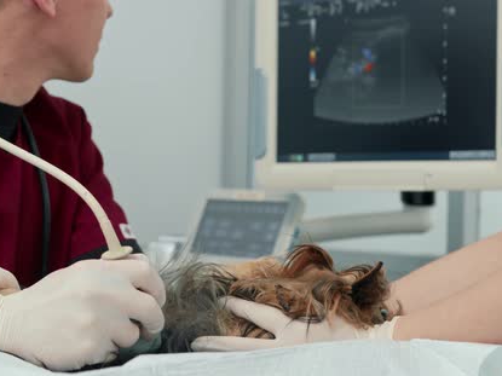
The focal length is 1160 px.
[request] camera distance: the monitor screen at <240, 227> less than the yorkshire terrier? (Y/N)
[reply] N
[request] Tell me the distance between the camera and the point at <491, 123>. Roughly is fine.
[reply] 1.9 meters
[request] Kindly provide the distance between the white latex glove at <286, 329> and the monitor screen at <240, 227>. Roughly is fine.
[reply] 1.0 meters
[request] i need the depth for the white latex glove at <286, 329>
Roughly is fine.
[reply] 1.0 meters
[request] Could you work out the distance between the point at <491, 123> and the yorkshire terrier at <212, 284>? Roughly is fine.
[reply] 0.9 meters
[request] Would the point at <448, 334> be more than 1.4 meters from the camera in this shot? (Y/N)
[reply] N
